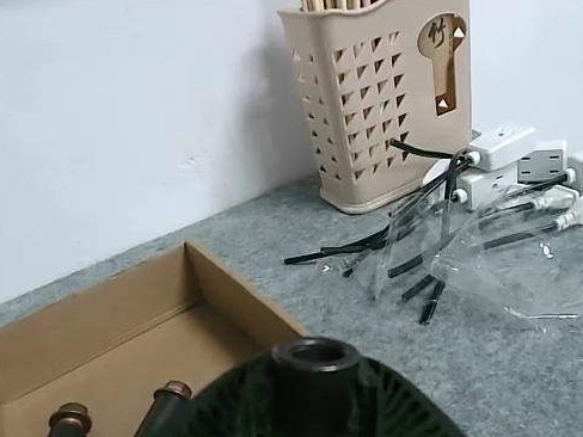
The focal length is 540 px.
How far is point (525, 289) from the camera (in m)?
0.33
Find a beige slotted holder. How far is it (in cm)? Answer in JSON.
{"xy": [381, 87], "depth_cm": 41.6}
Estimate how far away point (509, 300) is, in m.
0.33
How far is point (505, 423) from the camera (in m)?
0.25
